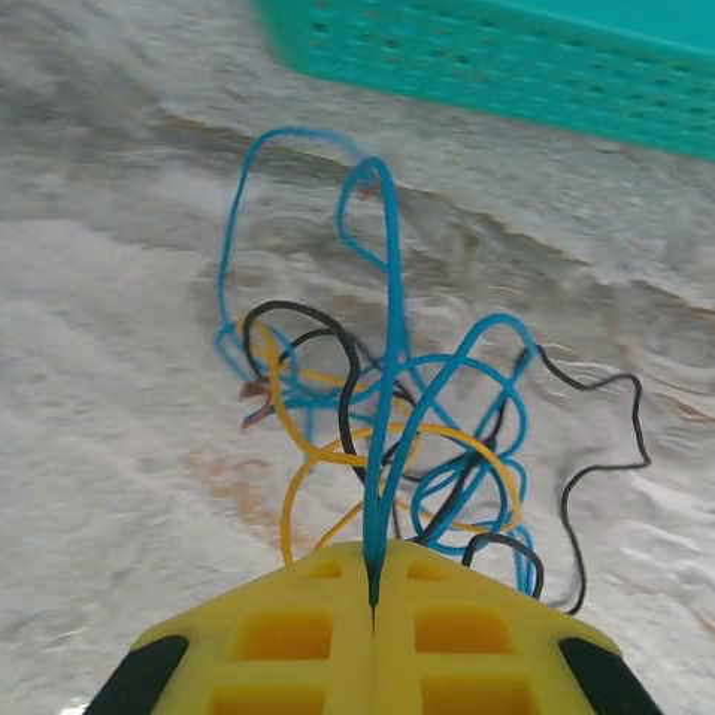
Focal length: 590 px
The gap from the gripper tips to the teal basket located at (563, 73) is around 148 mm.
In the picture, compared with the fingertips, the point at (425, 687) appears lower.
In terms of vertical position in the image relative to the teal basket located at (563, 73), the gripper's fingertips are further down.
